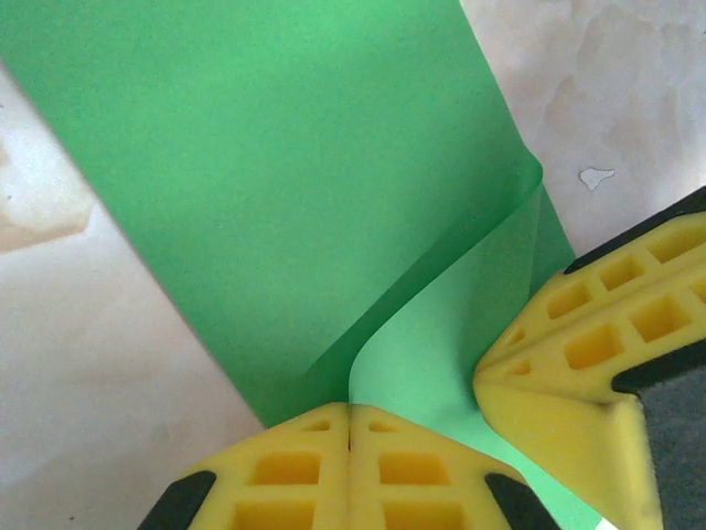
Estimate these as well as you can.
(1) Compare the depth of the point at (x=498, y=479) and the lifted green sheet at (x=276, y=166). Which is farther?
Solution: The lifted green sheet at (x=276, y=166), I'd say.
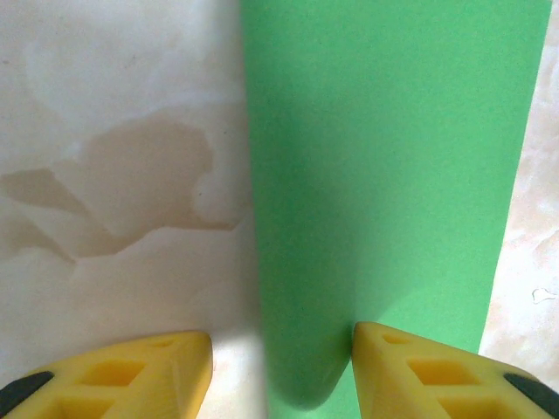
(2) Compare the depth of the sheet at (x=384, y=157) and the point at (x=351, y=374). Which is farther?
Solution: The point at (x=351, y=374), I'd say.
